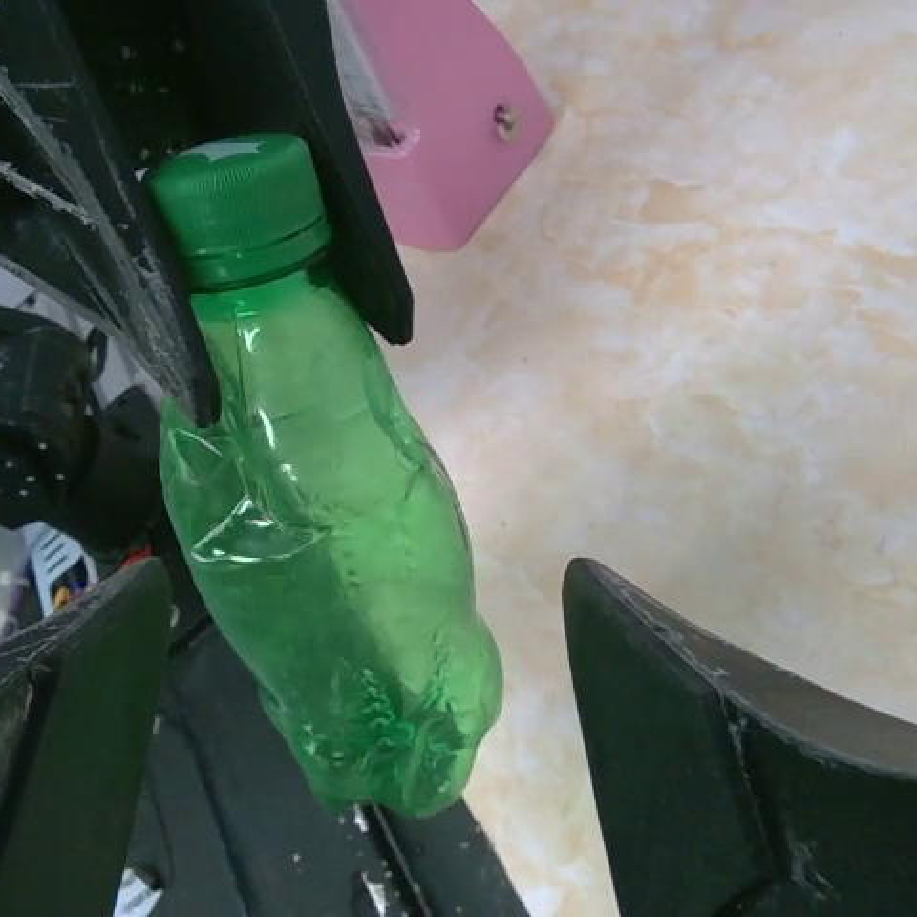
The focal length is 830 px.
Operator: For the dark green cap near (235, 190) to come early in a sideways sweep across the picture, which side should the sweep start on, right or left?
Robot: Left
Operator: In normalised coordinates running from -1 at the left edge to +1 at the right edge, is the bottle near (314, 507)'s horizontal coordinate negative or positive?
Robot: Negative
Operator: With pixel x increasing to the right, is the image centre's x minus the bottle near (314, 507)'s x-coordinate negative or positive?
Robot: Positive
